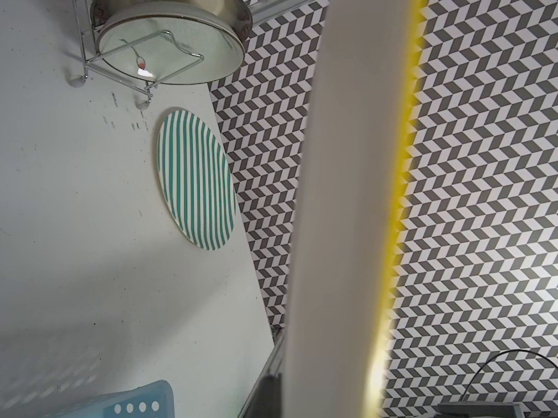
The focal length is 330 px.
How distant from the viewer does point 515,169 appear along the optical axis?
63.7 centimetres

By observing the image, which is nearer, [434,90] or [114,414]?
[114,414]

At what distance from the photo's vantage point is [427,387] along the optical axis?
2.537ft

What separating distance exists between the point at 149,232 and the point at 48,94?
211mm

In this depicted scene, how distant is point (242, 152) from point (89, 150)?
0.392m

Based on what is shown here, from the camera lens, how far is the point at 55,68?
387mm

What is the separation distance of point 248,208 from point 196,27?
47.4 centimetres

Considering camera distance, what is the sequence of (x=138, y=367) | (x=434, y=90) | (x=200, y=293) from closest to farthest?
1. (x=138, y=367)
2. (x=200, y=293)
3. (x=434, y=90)

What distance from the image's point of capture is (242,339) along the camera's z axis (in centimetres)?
70.0

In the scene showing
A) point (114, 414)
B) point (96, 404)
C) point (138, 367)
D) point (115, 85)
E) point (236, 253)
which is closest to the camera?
point (96, 404)

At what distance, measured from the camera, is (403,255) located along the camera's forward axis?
723mm

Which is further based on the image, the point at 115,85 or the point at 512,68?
the point at 512,68

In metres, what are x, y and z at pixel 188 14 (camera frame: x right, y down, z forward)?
(-0.096, -0.194, 0.344)

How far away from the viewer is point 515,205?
64.9 centimetres

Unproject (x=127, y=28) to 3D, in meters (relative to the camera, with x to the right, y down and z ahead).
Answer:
(-0.159, -0.179, 0.339)

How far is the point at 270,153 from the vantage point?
74.9 cm

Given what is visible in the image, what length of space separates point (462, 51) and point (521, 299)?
47.3 cm

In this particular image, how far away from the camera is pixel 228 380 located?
615 millimetres

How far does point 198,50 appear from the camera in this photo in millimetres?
403

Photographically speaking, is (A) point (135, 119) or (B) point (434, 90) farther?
(B) point (434, 90)

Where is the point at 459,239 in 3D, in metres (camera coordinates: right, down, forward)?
(0.369, 0.056, 0.688)

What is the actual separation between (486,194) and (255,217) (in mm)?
482

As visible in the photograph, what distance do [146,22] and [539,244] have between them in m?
0.754
